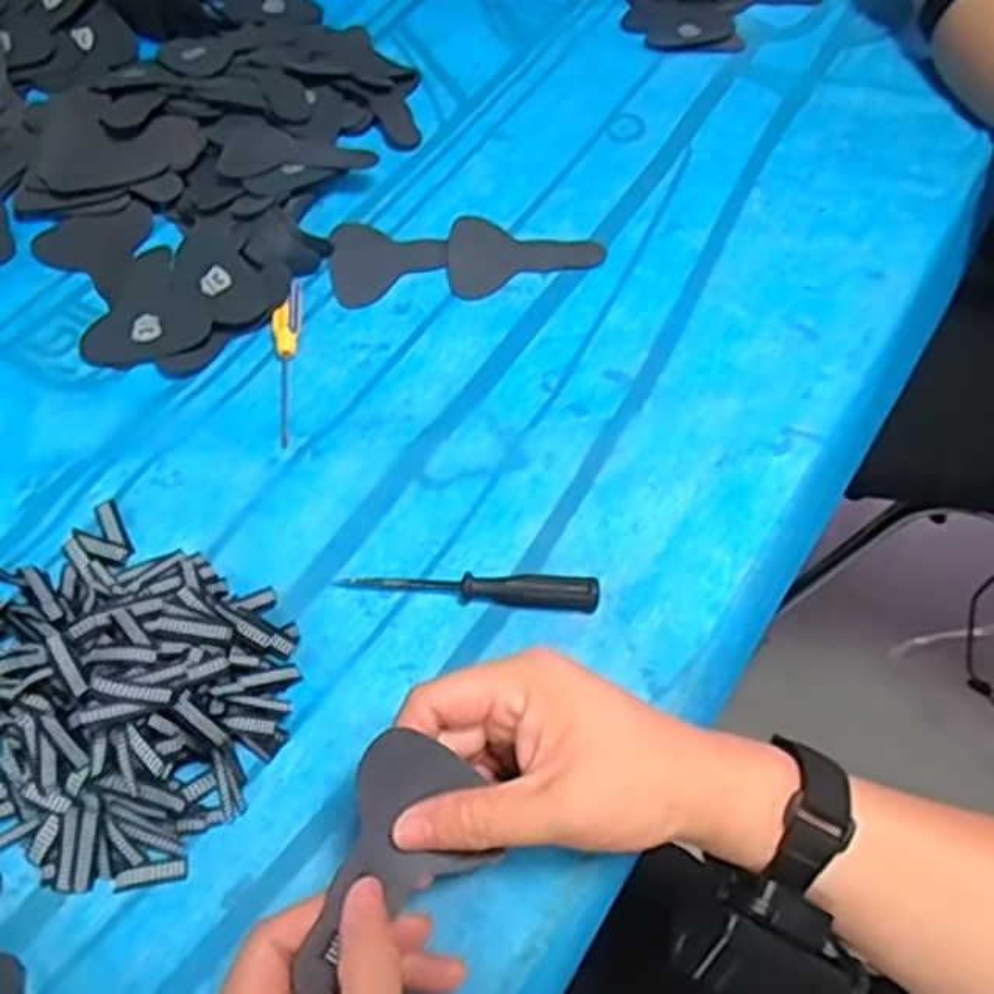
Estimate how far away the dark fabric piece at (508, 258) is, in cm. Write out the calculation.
Opposite edges: (449, 232), (602, 263)
Actual size parallel to the image plane ≈ 9.9 cm
Size in pixels = √((602 - 449)² + (263 - 232)²) = 156 px
Focal length ≈ 950 px
Depth = focal length · actual size / size in pixels = 950 · 9.9 / 156 = 60.3 cm
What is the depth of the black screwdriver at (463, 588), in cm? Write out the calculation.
Opposite edges: (336, 582), (599, 597)
Actual size parallel to the image plane ≈ 13.3 cm
Size in pixels = √((599 - 336)² + (597 - 582)²) = 263 px
Depth = focal length · actual size / size in pixels = 950 · 13.3 / 263 = 48.0 cm
